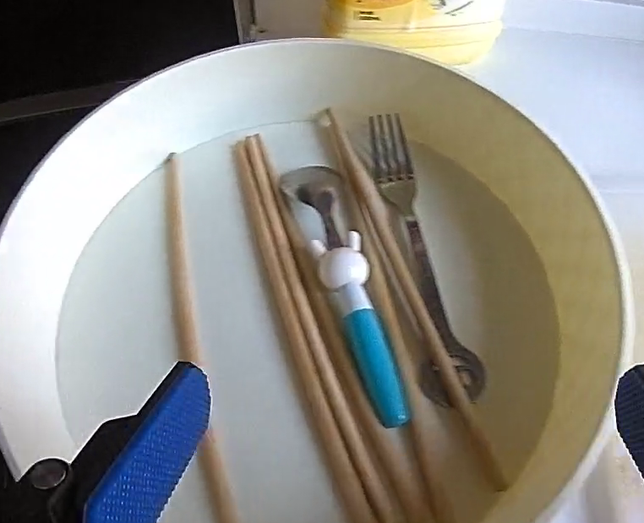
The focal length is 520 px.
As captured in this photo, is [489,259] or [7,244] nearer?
[7,244]

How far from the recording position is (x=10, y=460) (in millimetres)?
157

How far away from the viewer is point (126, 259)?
270 mm

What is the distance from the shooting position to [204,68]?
27.6 cm

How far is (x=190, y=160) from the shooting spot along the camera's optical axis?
0.994ft

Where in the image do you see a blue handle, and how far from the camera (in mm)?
(368, 335), 224 mm

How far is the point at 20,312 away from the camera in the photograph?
0.220 m

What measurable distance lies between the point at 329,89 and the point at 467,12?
13.0 cm

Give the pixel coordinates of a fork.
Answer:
(406,209)

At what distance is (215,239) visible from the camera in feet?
0.895

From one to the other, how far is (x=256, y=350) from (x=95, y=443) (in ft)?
0.513

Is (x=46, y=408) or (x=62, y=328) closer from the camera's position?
(x=46, y=408)

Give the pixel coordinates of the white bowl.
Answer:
(608, 302)

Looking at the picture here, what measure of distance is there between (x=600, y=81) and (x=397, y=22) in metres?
0.184

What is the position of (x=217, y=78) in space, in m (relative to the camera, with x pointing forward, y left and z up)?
(0.283, 0.063, 0.103)

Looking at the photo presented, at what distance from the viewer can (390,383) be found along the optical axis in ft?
0.705

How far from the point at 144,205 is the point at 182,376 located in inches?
8.09

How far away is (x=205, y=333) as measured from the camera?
0.804 feet

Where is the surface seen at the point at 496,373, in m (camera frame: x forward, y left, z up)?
(0.225, -0.079, -0.053)

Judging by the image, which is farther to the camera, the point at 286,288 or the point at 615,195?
the point at 615,195
